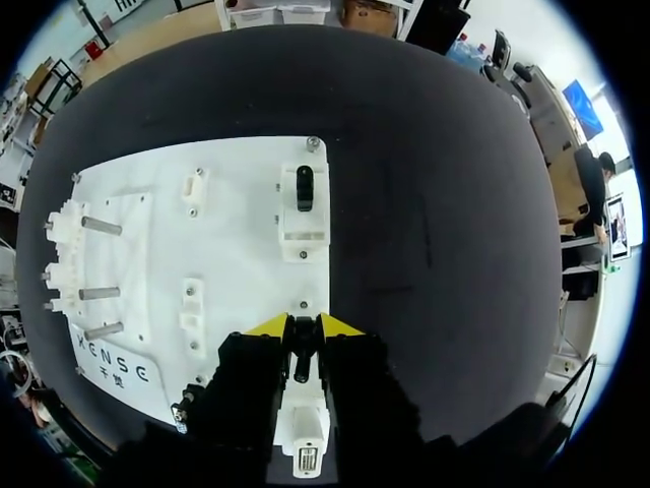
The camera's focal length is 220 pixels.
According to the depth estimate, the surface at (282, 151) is 0.147 meters from the camera.
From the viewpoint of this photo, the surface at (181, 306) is 0.127 meters away.
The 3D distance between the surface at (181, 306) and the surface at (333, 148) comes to 0.166 meters.
